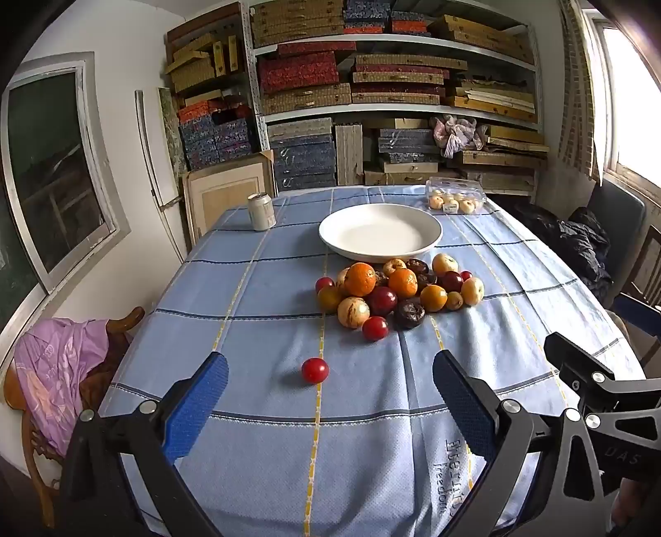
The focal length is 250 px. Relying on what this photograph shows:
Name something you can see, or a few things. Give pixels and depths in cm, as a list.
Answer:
- blue checked cloth (256, 289): 43.6 cm
- empty white plate (380, 234): 54.4 cm
- drink can (261, 212): 60.1 cm

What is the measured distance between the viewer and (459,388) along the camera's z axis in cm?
8.3

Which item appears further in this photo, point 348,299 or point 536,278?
point 536,278

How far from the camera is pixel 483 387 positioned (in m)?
0.074

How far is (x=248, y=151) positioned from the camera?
1443 mm

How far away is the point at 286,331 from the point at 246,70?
64.24 inches

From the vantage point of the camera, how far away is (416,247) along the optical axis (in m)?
0.483

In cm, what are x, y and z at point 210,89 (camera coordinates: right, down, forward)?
(-86.4, -135.8, 125.6)

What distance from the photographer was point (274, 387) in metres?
0.280

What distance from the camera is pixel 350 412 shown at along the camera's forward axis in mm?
246

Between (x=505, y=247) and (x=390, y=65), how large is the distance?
1324mm

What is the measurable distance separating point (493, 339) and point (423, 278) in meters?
0.147

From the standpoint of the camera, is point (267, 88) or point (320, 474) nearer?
point (320, 474)

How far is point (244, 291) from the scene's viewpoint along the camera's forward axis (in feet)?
1.426

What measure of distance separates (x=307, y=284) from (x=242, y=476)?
1.039 feet

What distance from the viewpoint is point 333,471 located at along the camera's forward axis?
0.635ft

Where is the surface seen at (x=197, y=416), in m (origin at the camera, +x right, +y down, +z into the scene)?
(-0.050, 0.051, 0.076)

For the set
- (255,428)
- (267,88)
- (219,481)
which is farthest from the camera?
(267,88)
